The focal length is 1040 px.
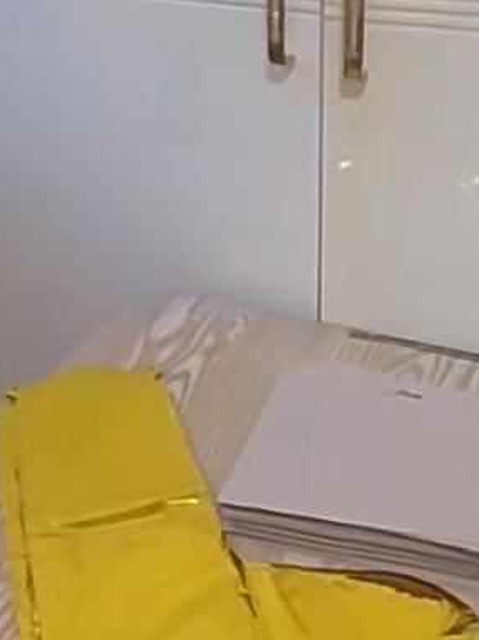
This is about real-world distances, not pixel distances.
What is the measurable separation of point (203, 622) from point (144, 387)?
25.8 centimetres

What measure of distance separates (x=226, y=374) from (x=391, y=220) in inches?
7.47

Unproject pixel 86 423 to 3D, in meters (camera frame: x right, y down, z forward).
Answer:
(-0.117, 0.079, 0.799)

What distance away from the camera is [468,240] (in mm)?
863

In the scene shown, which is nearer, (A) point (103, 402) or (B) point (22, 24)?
(A) point (103, 402)

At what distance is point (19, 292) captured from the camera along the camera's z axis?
1.17 m

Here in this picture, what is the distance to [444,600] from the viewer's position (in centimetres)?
62.1

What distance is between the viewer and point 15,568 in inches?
26.20

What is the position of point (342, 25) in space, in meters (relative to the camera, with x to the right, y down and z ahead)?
(0.079, -0.223, 0.811)

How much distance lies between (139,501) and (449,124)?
14.92 inches

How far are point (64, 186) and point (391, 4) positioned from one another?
1.445 ft

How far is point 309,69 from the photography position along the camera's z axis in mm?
860

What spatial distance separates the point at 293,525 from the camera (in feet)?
2.26

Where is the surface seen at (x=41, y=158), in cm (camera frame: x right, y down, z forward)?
(-20.6, -16.7, 111.4)

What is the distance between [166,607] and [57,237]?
599 millimetres

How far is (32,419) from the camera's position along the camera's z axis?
811 millimetres

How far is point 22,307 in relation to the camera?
117.4 cm

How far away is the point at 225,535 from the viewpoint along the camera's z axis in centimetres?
68.5

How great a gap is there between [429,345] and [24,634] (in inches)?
17.52
